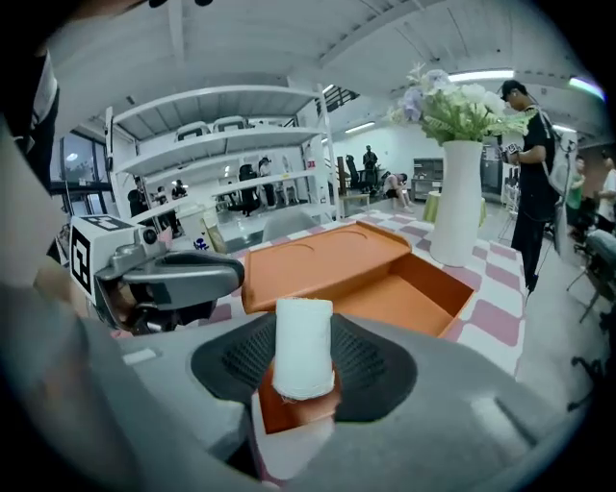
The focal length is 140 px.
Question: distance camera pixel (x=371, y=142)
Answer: 399.8 centimeters

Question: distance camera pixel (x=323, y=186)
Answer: 169.9 centimeters

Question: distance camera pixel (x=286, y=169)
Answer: 437.9 centimeters

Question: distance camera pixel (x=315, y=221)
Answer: 82.0 centimeters

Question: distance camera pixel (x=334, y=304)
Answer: 20.7 centimeters

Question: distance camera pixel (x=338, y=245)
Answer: 23.9 centimeters

